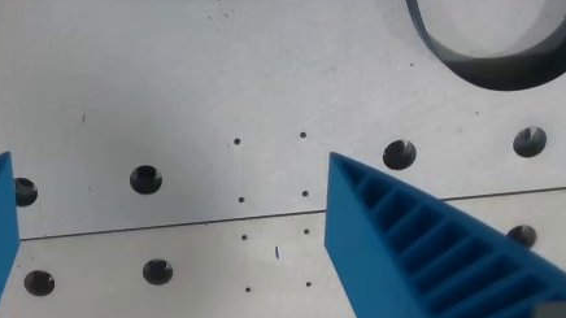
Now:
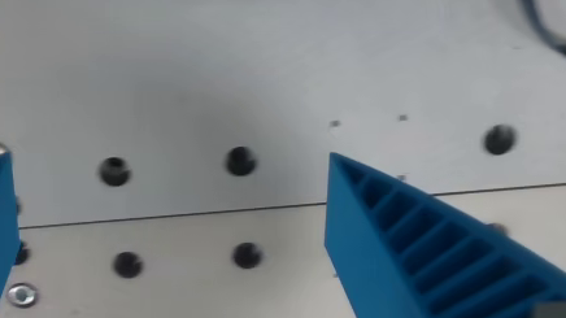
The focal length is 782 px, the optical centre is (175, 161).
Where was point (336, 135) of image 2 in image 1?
[239, 153]
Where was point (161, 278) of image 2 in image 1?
[74, 296]
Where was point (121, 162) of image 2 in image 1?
[28, 183]
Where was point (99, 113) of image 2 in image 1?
[2, 134]
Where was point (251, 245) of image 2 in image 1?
[162, 263]
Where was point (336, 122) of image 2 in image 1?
[238, 140]
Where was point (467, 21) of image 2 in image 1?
[360, 40]
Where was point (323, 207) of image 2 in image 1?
[231, 223]
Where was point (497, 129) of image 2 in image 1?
[398, 144]
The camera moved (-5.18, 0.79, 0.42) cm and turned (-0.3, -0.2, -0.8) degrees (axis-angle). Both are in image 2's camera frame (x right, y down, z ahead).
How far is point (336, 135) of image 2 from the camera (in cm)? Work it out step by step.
Same point in image 1: (239, 153)
Lens distortion: small
Corrected for the turn = (239, 153) rotated by (0.3, 0.2, 0.8) degrees = (242, 150)
Parallax in x = 242 - 336 = -94 px
Pixels from centre = 242 - 175 = 67 px
Depth = (focal length × move right - pixels from centre × move ahead) / parallax = (782 × (-5.18) - 67 × 0.42) / (-94) = (-4050.76 - 28.14) / (-94) = -4078.9 / (-94) = 43.4 cm
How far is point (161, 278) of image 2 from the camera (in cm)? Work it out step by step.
Same point in image 1: (74, 296)
Lens distortion: small
Corrected for the turn = (74, 296) rotated by (0.3, 0.2, 0.8) degrees = (75, 290)
Parallax in x = 75 - 161 = -86 px
Pixels from centre = 75 - 175 = -100 px
Depth = (focal length × move right - pixels from centre × move ahead) / parallax = (782 × (-5.18) - (-100) × 0.42) / (-86) = (-4050.76 - (-42)) / (-86) = -4008.76 / (-86) = 46.6 cm
